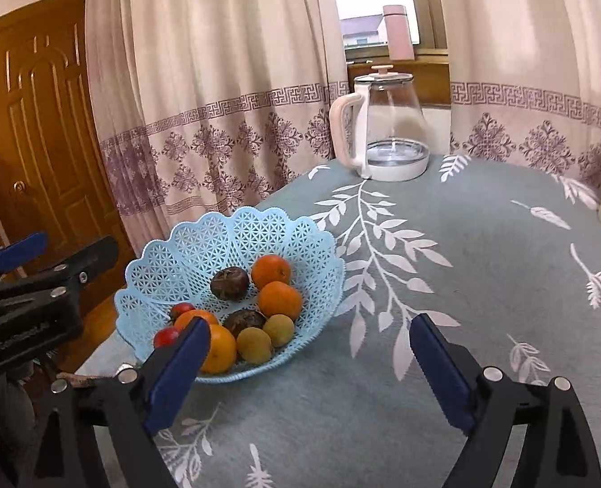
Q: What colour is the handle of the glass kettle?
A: The kettle's handle is pale pink.
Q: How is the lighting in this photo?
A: Bright indoor light, with daylight at the window.
Q: Looking from the camera, how much further away is the pale blue lattice basket at column 187, row 251 than the spot at pixel column 238, row 293? Use centimetres.
A: 4.0 cm.
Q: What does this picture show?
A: A robot gripper reaches over a table with a leaf-patterned cloth, where a basket of fruit and a glass kettle sit in front of a curtained window.
Q: What's the camera depth reading for the worktop at column 470, row 224? Use centimetres.
A: 31.6 cm.
